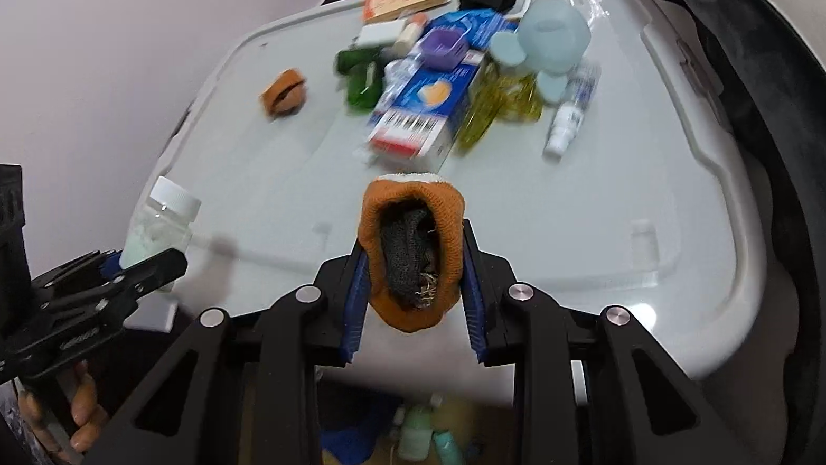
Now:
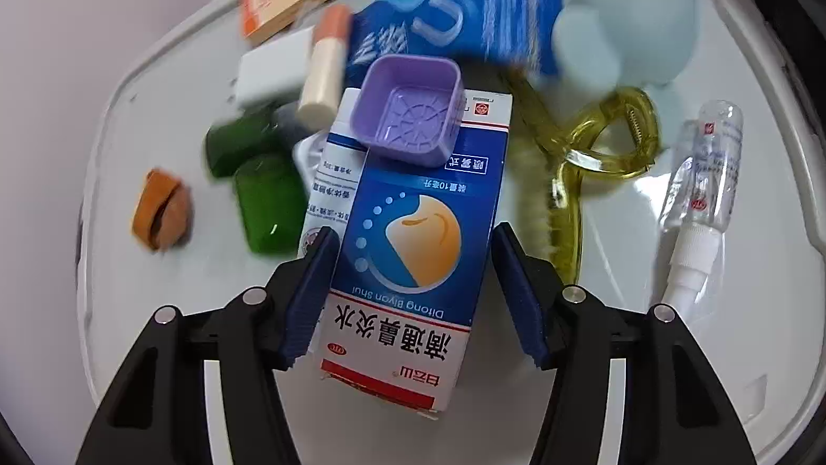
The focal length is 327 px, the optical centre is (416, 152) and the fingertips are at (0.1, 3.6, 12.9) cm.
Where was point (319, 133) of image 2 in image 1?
[401, 59]
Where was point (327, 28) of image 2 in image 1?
[414, 20]
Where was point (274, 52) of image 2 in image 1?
[383, 26]
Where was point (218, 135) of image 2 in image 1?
[345, 53]
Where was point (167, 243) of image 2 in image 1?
[282, 110]
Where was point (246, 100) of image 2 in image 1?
[363, 45]
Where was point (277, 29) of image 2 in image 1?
[386, 18]
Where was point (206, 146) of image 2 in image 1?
[337, 57]
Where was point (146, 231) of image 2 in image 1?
[272, 98]
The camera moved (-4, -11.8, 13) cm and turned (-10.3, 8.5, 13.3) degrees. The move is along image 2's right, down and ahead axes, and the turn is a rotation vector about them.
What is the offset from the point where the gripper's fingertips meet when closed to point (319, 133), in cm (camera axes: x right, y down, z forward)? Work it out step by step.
Match in image 1: (401, 59)
Lens distortion: small
Corrected for the turn = (401, 59) rotated by (10.3, -8.5, -13.3) degrees = (319, 1)
Parallax in y = 1 - 133 = -132 px
Pixels from centre = 1 - 152 = -151 px
Depth = (focal length × move down - pixels from centre × move ahead) / parallax = (327 × (-11.8) - (-151) × 13) / (-132) = (-3858.6 - (-1963)) / (-132) = -1895.6 / (-132) = 14.4 cm
Right of the camera = (x - centre x) × depth / focal length = (319 - 416) × 14.4 / 327 = -4.3 cm
Down from the camera = (y - centre y) × depth / focal length = (133 - 152) × 14.4 / 327 = -0.8 cm
From the fingertips = (right, down, depth) - fingertips = (-4.3, -0.8, 14.4) - (0.1, 3.6, 12.9) = (-4.4, -4.4, 1.5) cm
Between the fingers? no
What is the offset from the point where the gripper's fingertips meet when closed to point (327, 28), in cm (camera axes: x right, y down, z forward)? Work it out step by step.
Match in image 1: (414, 20)
Lens distortion: too large to triangulate
Estimated depth ≈ 15.3 cm
Right of the camera ≈ -4.5 cm
Down from the camera ≈ -6.3 cm
From the fingertips = (right, down, depth) - fingertips = (-4.5, -6.3, 15.3) - (0.1, 3.6, 12.9) = (-4.6, -9.9, 2.4) cm
Between the fingers? no
